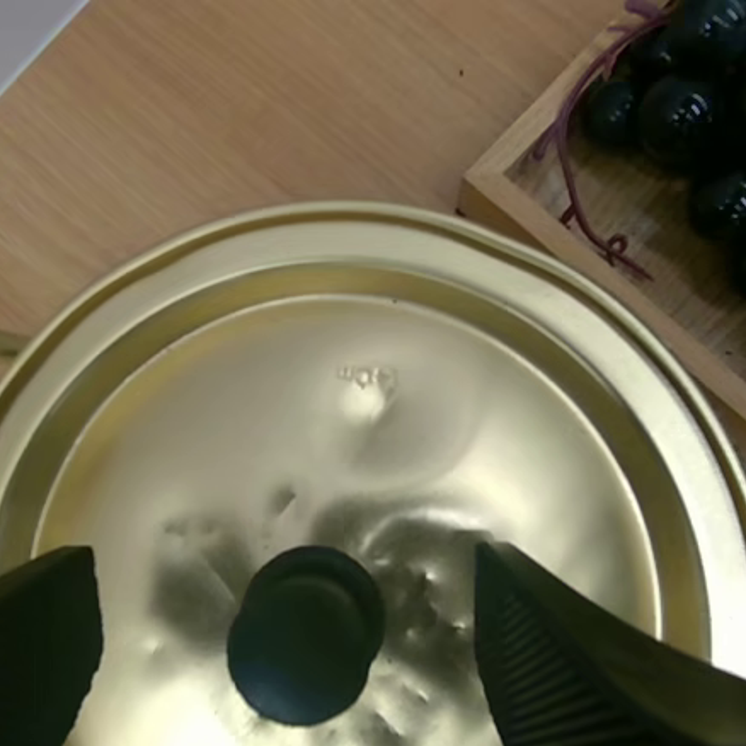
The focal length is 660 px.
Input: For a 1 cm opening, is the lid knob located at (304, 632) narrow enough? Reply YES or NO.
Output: NO
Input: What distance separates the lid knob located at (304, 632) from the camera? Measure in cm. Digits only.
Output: 10.8
